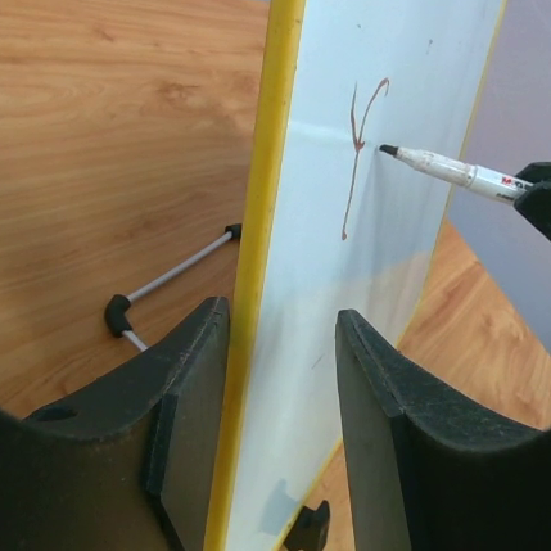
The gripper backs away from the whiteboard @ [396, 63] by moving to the left.
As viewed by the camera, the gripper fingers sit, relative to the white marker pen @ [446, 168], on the left.
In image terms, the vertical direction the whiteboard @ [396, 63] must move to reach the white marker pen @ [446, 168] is down.
